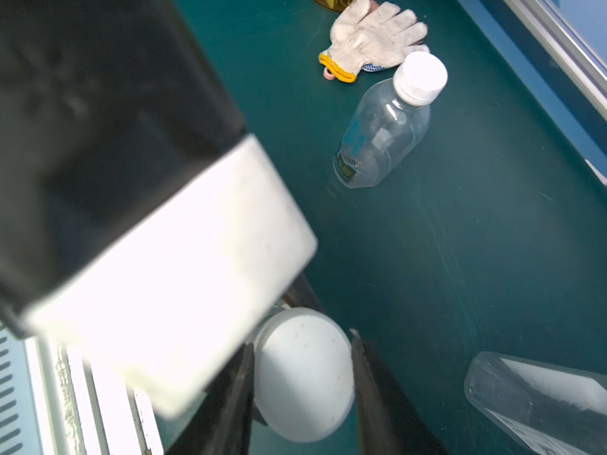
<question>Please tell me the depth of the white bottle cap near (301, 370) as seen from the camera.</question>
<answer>9.6 cm</answer>
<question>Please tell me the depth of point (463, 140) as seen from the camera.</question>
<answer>41.4 cm</answer>
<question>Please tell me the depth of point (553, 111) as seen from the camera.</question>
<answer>46.7 cm</answer>
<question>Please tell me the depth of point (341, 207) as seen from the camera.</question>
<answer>34.4 cm</answer>
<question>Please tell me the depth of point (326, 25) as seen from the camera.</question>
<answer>43.2 cm</answer>
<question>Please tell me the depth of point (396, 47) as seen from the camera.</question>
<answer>42.0 cm</answer>
